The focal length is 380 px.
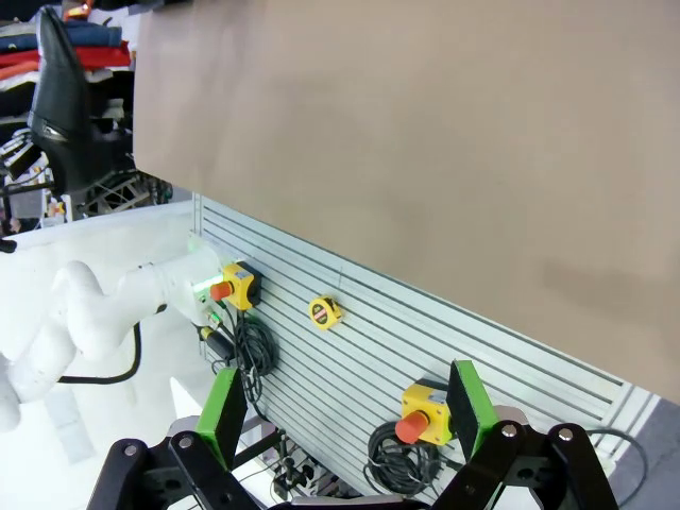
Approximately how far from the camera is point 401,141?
0.372 meters

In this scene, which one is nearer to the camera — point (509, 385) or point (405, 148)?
point (405, 148)

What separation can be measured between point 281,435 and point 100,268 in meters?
1.476

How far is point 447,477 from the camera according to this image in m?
0.574

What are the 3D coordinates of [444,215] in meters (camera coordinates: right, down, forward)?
(0.102, -0.045, 0.360)

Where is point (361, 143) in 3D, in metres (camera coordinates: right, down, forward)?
(0.025, -0.127, 0.404)

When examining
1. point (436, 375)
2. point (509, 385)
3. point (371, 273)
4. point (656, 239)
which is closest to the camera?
point (656, 239)

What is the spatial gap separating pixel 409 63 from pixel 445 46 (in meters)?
0.043

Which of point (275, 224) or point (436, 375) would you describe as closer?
point (275, 224)

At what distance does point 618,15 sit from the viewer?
199mm

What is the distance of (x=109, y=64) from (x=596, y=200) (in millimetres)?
1789

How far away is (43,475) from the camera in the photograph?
137.2 centimetres

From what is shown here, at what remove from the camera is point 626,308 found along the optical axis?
0.258 metres

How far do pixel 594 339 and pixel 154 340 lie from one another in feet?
6.880

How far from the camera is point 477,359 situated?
51.9 centimetres

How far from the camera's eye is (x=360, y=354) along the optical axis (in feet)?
2.228

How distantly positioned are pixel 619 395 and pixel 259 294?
2.348 ft

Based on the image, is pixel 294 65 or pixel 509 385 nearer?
pixel 294 65

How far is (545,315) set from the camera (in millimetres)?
312

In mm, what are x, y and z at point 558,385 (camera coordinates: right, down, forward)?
(293, 165, 439)

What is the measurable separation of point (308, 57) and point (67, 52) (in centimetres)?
31.4

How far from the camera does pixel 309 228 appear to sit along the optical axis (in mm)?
489

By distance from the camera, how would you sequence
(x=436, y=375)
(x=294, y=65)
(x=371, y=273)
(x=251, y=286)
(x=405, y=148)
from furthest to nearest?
(x=251, y=286) → (x=371, y=273) → (x=436, y=375) → (x=294, y=65) → (x=405, y=148)
